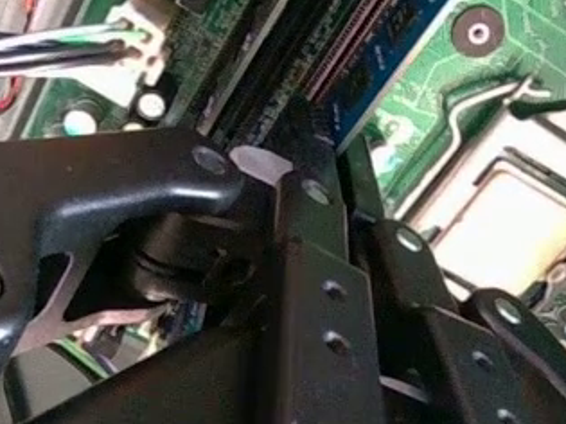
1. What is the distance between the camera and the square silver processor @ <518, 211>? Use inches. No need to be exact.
7
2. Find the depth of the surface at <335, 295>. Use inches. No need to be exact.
4
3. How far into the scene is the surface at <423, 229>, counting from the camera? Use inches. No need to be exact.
7
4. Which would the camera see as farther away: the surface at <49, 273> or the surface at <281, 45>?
surface at <281, 45>
